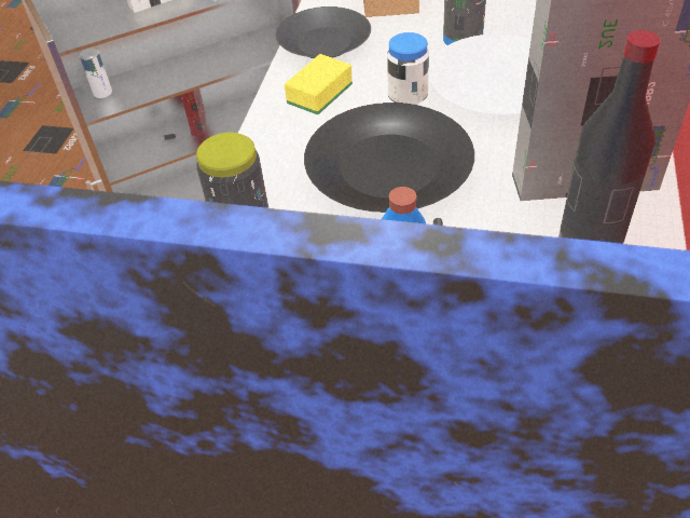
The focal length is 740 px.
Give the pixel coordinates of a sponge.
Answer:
[318, 84]

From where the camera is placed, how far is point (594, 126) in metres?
0.774

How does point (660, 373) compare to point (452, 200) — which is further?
point (452, 200)

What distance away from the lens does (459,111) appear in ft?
3.736

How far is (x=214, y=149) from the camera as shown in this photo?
934 millimetres

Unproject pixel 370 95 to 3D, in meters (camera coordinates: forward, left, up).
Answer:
(1.181, -0.040, 0.261)

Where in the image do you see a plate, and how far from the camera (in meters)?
[323, 31], 1.312 meters

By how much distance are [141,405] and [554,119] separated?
2.329ft

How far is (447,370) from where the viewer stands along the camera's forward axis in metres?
0.256

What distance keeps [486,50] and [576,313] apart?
1.083 m

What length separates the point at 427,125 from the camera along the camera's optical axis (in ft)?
3.602

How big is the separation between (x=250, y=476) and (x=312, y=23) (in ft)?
3.618

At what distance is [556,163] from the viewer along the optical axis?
0.950 meters

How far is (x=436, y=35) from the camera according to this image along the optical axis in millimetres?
1290

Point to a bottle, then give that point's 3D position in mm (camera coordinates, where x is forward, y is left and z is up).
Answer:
[613, 151], at (764, -278, 111)

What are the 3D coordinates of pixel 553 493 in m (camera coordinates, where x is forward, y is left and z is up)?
(0.305, -0.086, -0.097)

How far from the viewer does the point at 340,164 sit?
106.4 cm

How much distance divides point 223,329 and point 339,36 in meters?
1.114

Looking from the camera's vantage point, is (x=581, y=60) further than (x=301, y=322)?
Yes

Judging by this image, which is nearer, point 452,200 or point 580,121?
point 580,121
